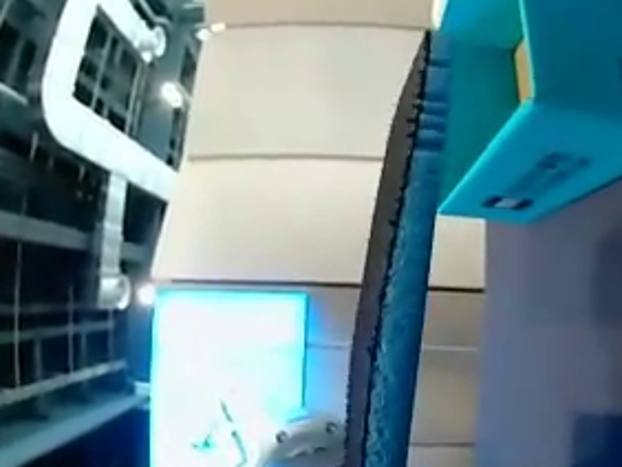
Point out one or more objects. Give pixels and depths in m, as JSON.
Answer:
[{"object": "insole", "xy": [391, 443], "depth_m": 0.058}]

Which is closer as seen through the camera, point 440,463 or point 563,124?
point 563,124

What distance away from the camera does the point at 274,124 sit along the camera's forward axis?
2.253m

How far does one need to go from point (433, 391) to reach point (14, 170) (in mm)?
5101

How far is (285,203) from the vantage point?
6.811 ft

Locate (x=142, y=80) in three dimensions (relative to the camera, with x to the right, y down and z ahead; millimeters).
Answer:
(-2505, -2338, 6342)

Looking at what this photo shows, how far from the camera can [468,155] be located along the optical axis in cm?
63.5

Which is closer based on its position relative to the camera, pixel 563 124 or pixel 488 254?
pixel 563 124

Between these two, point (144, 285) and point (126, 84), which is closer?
point (126, 84)

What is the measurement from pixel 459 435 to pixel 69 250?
5.634 metres

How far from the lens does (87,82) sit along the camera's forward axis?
5.340m

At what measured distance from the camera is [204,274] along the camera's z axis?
6.260 feet

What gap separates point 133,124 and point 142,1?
5.918 feet

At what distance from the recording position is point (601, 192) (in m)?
0.417

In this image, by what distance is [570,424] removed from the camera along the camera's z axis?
0.433m

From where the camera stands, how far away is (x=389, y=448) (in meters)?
0.058

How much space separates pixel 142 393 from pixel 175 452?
5351 millimetres

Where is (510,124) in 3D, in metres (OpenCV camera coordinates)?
(0.150, -0.090, 0.330)
